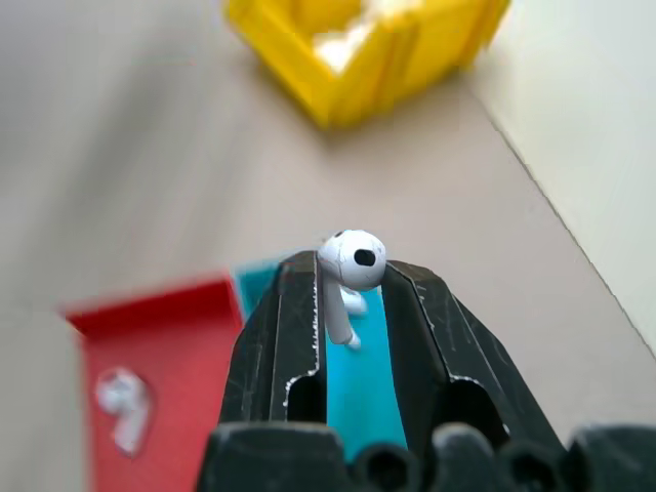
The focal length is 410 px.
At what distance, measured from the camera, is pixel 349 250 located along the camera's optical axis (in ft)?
0.318

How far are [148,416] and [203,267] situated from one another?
0.260ft

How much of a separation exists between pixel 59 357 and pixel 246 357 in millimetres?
172

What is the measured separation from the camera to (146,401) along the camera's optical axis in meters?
0.178

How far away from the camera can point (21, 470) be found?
0.545ft

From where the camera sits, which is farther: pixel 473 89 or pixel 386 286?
pixel 473 89

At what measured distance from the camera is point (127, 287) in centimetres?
21.0

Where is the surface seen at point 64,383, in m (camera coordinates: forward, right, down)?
(0.183, -0.119, 0.064)

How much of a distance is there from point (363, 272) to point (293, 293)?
28 millimetres

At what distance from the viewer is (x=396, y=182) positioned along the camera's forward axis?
26.7 centimetres

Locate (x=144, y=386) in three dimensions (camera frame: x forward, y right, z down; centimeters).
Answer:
(18.2, -8.1, 6.5)

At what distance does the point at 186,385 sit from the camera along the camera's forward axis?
0.183 m

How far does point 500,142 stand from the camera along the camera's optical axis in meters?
0.299

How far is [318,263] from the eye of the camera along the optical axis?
0.094 meters

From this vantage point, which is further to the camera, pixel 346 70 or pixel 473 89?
pixel 473 89

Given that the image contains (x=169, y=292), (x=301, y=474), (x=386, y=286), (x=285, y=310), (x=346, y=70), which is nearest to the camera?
(x=301, y=474)

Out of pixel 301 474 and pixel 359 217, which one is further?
pixel 359 217

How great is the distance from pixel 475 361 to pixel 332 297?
50mm

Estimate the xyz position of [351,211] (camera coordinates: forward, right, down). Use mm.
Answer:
(252, 17, -20)

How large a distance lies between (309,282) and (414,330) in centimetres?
2.1

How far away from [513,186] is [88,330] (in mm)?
270

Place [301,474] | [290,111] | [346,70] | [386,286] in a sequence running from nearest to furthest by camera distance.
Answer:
[301,474] < [386,286] < [346,70] < [290,111]

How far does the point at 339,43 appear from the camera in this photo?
308mm
